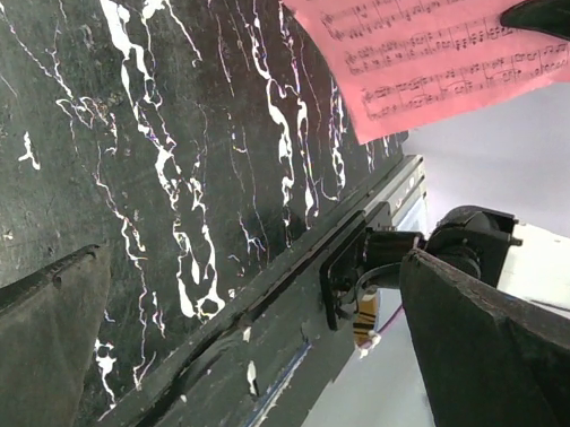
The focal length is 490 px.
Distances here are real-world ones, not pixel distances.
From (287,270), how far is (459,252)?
0.551 feet

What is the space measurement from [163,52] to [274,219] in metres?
0.158

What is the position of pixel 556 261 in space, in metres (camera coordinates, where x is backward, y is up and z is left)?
(-0.437, -0.042, -0.236)

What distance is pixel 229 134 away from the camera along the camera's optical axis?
1.077 ft

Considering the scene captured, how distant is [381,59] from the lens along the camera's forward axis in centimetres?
41.3

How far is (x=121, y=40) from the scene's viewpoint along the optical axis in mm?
244

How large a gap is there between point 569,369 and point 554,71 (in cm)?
41.7

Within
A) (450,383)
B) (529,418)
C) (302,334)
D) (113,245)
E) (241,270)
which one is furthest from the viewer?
(302,334)

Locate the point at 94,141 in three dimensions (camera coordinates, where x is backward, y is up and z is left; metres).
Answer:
(-0.229, 0.034, 0.092)

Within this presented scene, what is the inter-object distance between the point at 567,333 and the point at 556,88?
671 mm

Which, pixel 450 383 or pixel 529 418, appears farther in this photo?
pixel 450 383

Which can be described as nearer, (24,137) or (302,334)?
(24,137)

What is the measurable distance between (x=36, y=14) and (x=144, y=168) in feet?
0.295

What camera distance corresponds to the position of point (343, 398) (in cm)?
51.2

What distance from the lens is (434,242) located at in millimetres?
474

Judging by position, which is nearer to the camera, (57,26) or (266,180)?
(57,26)

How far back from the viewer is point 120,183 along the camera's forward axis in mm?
244

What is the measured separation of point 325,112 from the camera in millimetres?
466

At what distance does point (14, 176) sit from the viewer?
194 millimetres

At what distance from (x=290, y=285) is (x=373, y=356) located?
238 mm

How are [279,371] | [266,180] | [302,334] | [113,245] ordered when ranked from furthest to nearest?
[302,334] > [279,371] > [266,180] > [113,245]

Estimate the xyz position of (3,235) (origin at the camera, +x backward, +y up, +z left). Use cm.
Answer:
(-19.0, -0.9, 11.3)

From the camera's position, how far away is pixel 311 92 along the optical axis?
44.2cm
